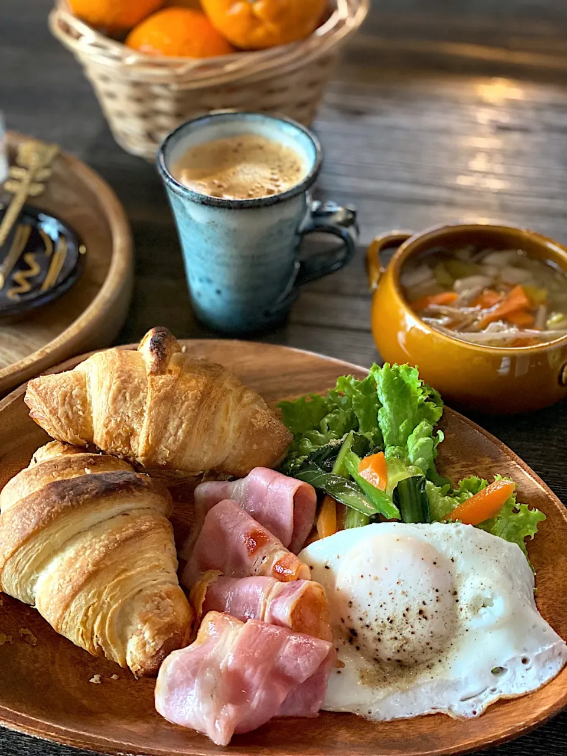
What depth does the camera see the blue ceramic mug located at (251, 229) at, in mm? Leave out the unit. 569
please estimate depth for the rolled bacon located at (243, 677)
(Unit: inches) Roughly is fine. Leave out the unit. 18
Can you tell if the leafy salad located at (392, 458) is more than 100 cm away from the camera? nope
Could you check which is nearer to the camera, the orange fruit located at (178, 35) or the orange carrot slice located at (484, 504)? orange carrot slice
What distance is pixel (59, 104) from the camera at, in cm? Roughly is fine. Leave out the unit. 84
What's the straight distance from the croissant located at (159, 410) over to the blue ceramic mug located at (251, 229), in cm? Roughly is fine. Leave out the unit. 12
